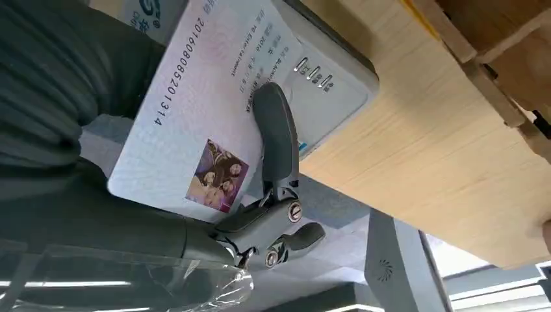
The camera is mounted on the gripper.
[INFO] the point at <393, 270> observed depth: 45.6 inches.
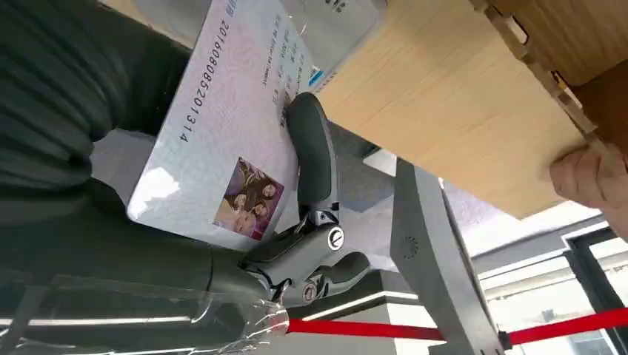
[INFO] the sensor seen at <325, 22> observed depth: 7.1 inches.
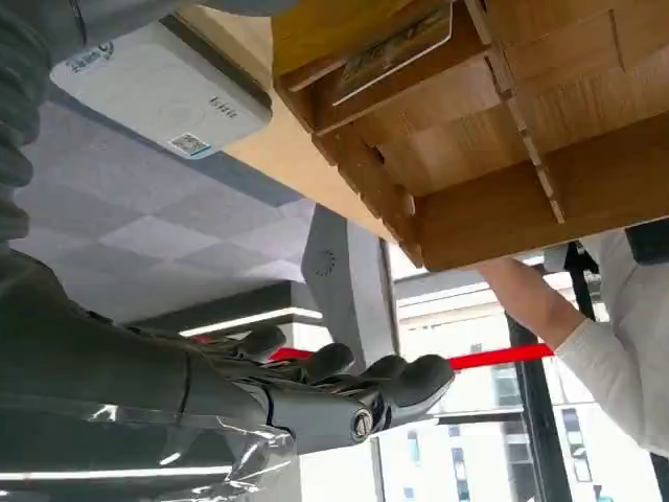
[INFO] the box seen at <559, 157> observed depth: 11.4 inches.
